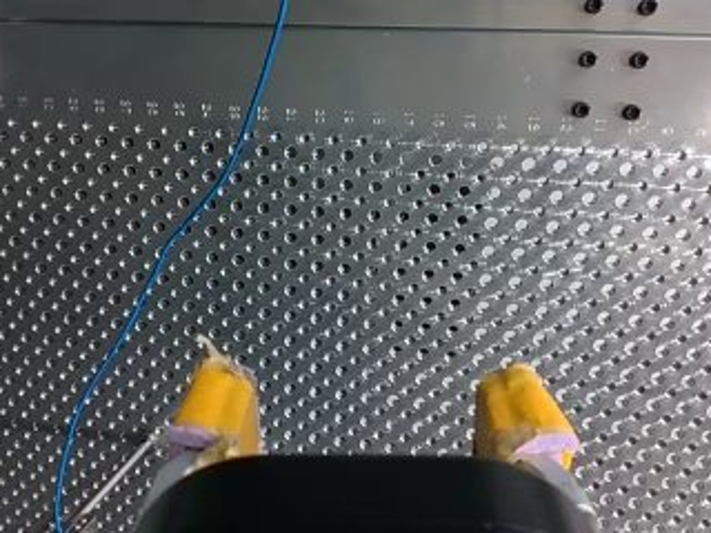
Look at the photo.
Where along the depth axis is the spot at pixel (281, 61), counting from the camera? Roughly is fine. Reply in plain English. The distance from the camera to the spot at pixel (281, 61) is 18 inches.
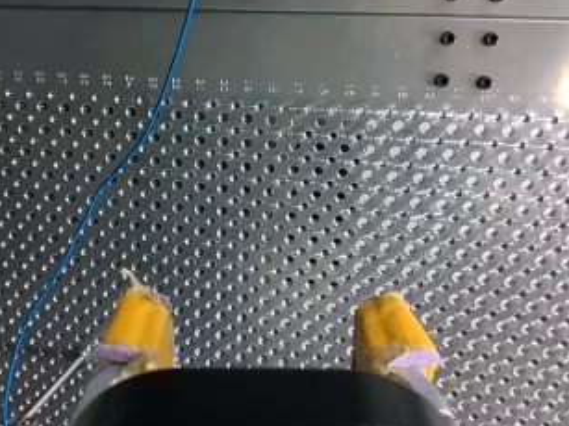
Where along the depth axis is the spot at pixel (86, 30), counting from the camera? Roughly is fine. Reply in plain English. The distance from the camera to the spot at pixel (86, 30) is 18 inches.
